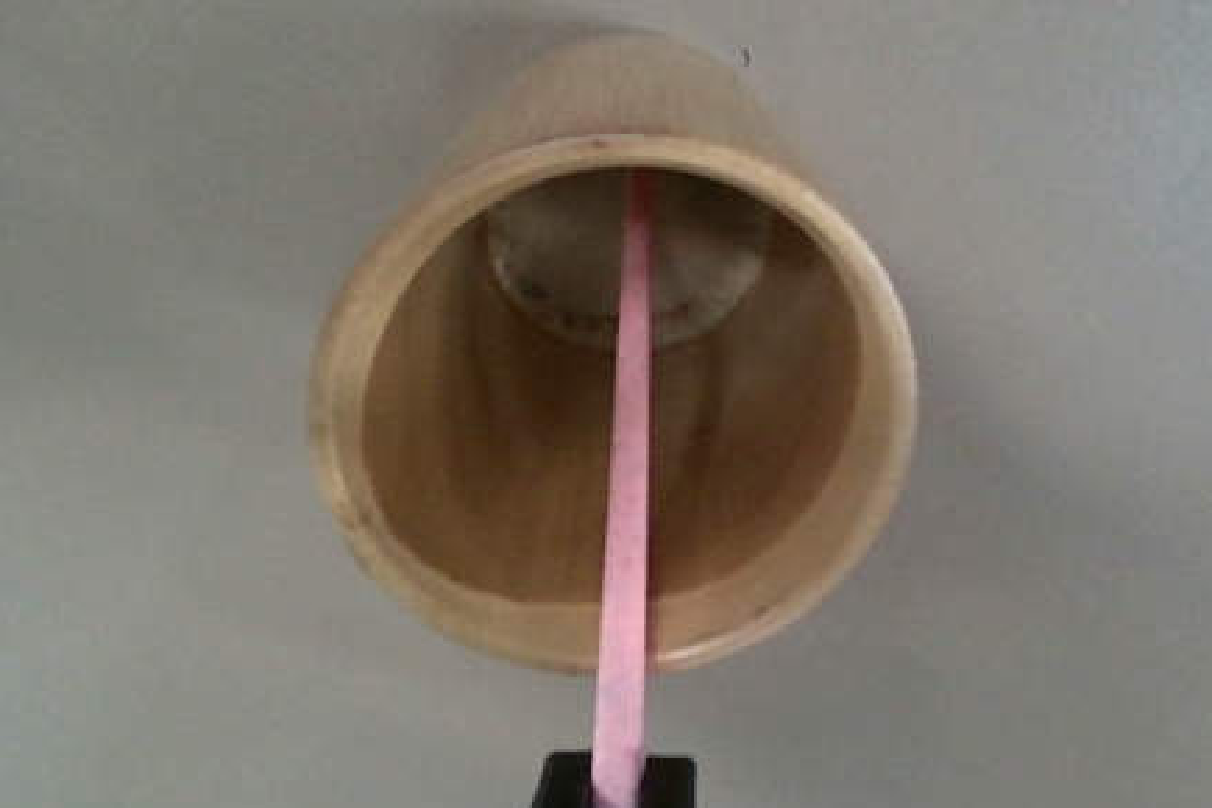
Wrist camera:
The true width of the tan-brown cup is 0.074 m.
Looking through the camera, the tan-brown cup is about 0.184 m away.
